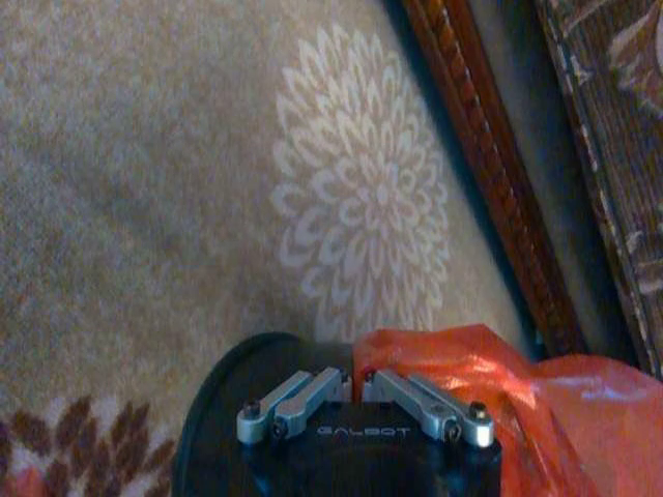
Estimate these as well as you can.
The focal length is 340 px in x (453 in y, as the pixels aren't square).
In terms of distance from the camera, does pixel (336,30) exceed pixel (105,77)? Yes or no?

yes

Depth order question: does pixel (29,214) come after pixel (379,208) going away from the camera? Yes or no?

no

distance from camera to pixel (91,270)?

Pixel (91,270) lies at roughly 29.3 centimeters from the camera.

